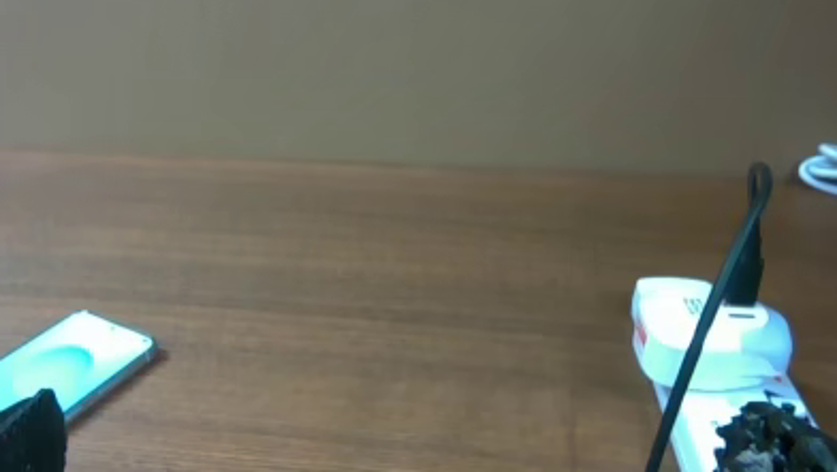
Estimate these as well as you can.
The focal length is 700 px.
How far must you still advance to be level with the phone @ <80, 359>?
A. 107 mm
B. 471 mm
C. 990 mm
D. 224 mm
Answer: D. 224 mm
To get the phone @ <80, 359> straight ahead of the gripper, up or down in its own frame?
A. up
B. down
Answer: B. down
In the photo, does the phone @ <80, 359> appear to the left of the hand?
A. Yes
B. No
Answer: A. Yes
